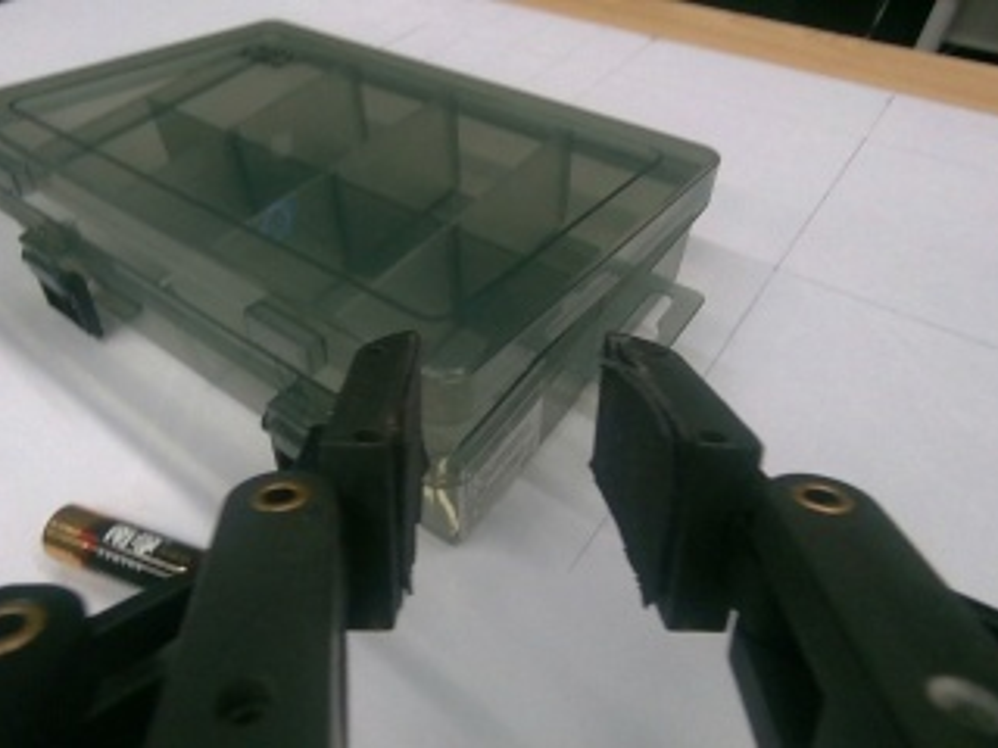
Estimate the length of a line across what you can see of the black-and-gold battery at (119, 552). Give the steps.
True span ≈ 1.2 cm
Edges: (112, 574), (129, 524)
Span in pixels = √((129 − 112)² + (574 − 524)²) = 53 px
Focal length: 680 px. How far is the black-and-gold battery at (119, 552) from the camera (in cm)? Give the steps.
Depth = focal length × true span / span in pixels = 680 × 1.2 / 53 = 15.4 cm
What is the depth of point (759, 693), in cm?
6.8
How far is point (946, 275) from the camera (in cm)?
23.1
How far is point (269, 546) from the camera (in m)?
0.065
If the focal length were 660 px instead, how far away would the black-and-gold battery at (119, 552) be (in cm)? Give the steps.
Depth = focal length × true span / span in pixels = 660 × 1.2 / 53 = 14.9 cm
